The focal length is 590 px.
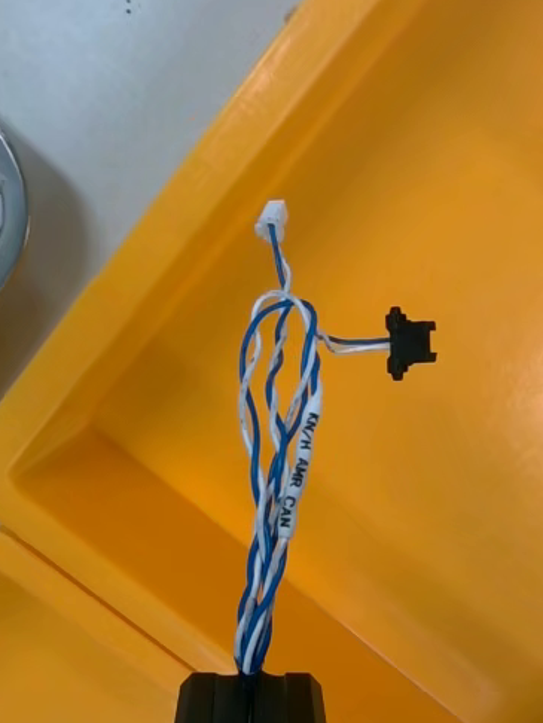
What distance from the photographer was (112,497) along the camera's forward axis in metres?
0.233

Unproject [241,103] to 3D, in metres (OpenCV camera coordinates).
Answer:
(-0.008, -0.072, 0.169)

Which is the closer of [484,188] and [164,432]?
[484,188]

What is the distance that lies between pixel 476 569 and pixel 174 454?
5.78 inches

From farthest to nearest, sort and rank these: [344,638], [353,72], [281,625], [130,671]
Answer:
[130,671], [344,638], [281,625], [353,72]

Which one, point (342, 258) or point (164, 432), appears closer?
point (342, 258)

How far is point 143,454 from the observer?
262 mm

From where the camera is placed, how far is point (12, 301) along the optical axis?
252 millimetres

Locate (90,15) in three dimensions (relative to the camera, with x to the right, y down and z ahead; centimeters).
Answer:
(-6.9, -13.0, 22.8)

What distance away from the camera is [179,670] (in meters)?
0.213

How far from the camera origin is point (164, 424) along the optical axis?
258mm

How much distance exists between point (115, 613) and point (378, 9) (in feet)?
0.699

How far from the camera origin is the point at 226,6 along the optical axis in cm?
22.3

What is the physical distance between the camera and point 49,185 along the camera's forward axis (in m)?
0.242

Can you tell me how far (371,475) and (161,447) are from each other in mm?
94

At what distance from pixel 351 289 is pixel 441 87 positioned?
0.258 ft

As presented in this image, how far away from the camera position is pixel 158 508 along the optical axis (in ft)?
0.816

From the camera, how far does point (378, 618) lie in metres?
0.273

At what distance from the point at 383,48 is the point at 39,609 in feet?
0.966

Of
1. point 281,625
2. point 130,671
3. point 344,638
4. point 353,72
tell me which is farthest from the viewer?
point 130,671

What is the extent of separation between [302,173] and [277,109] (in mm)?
62

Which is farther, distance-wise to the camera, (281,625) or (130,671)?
(130,671)

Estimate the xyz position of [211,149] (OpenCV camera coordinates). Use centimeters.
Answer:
(-1.7, -6.0, 17.2)
